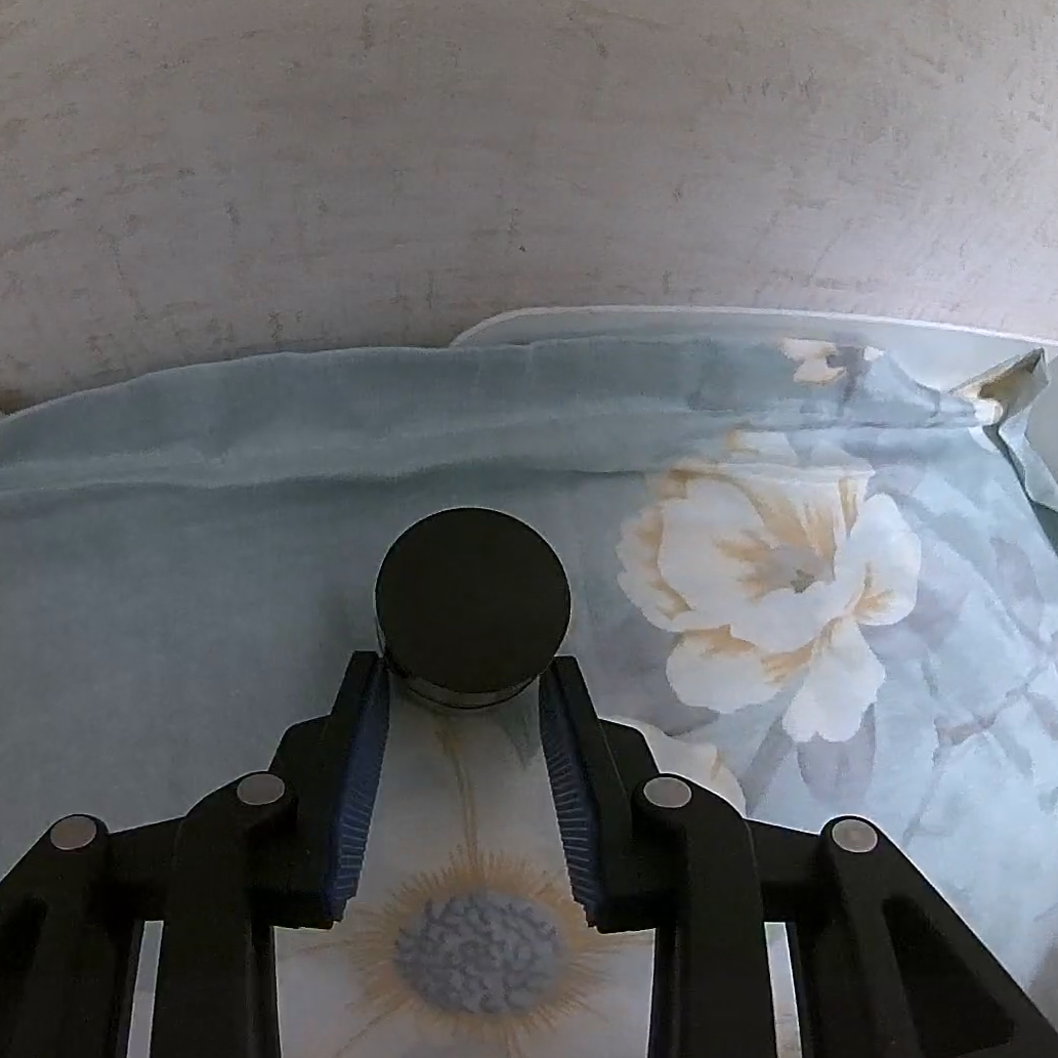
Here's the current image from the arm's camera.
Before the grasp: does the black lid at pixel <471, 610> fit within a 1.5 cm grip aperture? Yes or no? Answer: No
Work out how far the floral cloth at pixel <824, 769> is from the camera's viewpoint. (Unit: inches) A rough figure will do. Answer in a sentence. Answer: The floral cloth at pixel <824, 769> appears at a camera distance of 5 in.
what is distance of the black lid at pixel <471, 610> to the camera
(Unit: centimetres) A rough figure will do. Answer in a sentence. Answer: The range from the camera to the black lid at pixel <471, 610> is 11 cm.
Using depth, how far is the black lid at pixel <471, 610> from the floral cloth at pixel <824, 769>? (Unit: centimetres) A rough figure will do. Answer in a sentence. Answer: Measured point to point, the black lid at pixel <471, 610> and the floral cloth at pixel <824, 769> are 9 cm apart.
